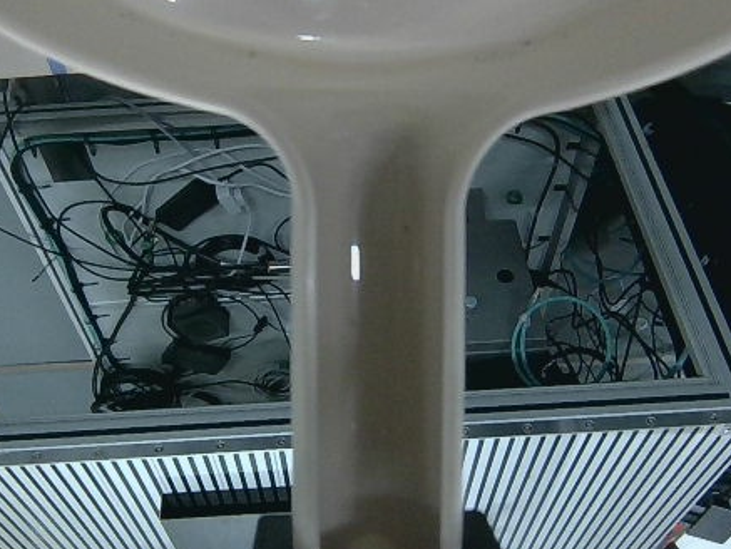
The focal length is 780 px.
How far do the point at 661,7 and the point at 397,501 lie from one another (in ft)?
0.38

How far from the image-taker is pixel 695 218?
50.09 inches

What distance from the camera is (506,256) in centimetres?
147.9

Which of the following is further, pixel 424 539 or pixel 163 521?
pixel 163 521

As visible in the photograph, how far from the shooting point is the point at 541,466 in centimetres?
103.5

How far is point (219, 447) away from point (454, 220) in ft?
2.68

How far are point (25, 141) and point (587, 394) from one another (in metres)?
1.04

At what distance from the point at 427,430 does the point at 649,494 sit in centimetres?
112.5

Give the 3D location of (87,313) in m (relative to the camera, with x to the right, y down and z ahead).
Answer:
(-0.630, 0.089, 1.726)

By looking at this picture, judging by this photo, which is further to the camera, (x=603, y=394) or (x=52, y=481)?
(x=603, y=394)

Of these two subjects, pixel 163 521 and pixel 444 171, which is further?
pixel 163 521

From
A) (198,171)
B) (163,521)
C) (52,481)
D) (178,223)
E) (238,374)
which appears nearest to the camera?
(52,481)

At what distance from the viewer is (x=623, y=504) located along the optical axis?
1168mm

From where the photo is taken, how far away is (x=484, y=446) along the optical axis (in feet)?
3.20

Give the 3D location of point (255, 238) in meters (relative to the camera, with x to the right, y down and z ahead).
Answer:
(-0.230, -0.075, 1.607)

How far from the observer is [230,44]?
0.18m

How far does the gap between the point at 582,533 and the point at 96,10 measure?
1247 mm

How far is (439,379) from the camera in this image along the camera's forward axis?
0.451 ft

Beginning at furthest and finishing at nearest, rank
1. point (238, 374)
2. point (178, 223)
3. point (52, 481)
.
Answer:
point (238, 374), point (178, 223), point (52, 481)

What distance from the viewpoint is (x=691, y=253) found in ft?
3.85

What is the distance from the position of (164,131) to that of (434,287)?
132.3 centimetres

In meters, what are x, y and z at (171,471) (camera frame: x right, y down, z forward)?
(-0.233, 0.237, 0.920)

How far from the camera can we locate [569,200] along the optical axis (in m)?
1.62
